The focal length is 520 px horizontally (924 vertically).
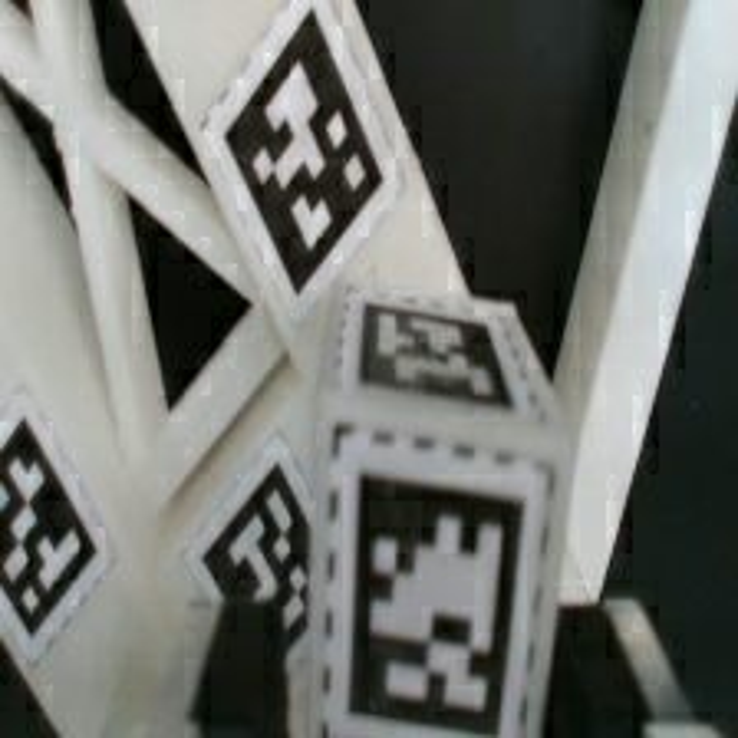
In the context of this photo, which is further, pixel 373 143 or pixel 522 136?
pixel 522 136

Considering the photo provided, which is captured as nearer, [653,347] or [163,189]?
[163,189]

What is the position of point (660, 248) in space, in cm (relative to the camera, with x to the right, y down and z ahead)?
(8.8, -2.0, 16.1)

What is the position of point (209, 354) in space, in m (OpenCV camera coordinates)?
(-0.063, -0.002, 0.199)

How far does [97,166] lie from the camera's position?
0.341ft

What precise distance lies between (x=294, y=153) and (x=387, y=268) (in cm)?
2.0

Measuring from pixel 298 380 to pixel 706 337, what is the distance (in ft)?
0.56

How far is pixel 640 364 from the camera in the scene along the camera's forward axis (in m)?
0.17

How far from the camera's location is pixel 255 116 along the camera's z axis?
9.1 cm

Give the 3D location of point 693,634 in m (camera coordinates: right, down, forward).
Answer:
(0.135, 0.065, 0.221)

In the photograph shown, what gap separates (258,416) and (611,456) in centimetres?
12.3

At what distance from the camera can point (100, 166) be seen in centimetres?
10.3

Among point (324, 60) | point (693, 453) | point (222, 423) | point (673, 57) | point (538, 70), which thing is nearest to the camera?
point (324, 60)

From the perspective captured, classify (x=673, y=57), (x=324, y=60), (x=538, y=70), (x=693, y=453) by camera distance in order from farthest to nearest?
(x=693, y=453), (x=538, y=70), (x=673, y=57), (x=324, y=60)

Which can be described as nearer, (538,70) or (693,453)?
(538,70)

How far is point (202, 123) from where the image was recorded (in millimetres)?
91

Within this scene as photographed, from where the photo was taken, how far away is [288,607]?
11.0 centimetres

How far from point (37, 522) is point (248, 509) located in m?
0.04

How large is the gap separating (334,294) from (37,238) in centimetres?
6.6

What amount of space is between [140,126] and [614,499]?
6.11 inches

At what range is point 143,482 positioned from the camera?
11.2cm

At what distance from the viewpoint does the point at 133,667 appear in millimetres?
113

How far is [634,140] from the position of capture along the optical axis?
0.551ft
